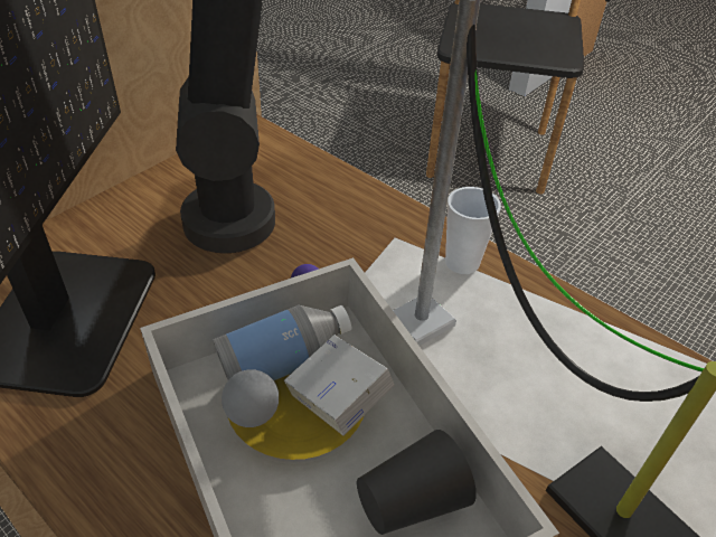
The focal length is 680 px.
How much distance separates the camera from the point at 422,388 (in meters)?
0.73

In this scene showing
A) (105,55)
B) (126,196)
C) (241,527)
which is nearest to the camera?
(241,527)

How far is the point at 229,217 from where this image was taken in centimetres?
91.4

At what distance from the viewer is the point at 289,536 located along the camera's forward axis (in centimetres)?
64.0

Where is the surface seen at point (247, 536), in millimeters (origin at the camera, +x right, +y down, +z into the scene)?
(-105, 254, 638)

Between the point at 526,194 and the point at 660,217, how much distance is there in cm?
43.6

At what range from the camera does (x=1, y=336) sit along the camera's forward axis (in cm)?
79.2

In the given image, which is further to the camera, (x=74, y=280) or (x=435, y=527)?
(x=74, y=280)

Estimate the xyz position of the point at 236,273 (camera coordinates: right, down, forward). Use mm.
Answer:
(-162, 7, 898)

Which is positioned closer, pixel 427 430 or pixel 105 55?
pixel 427 430

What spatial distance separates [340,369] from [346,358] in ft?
0.05

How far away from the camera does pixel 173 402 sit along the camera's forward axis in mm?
658

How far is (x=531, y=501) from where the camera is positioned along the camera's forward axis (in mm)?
599

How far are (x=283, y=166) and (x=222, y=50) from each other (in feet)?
1.11

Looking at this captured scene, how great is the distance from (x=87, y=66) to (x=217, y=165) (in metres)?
0.19

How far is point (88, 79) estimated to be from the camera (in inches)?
31.97

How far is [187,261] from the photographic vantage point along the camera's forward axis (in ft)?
2.99
